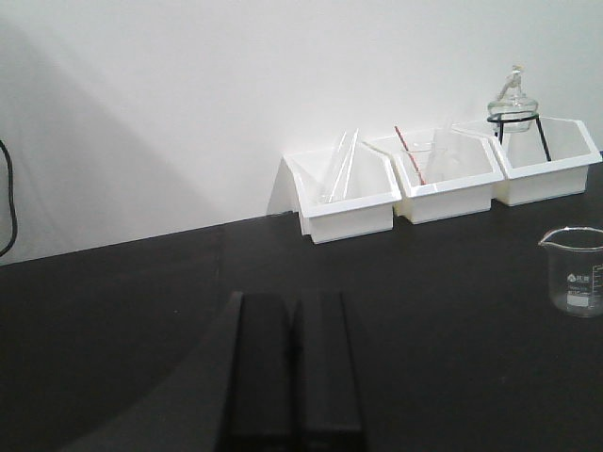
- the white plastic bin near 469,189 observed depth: 0.734 m
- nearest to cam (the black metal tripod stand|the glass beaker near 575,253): the glass beaker
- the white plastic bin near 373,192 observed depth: 0.791 m
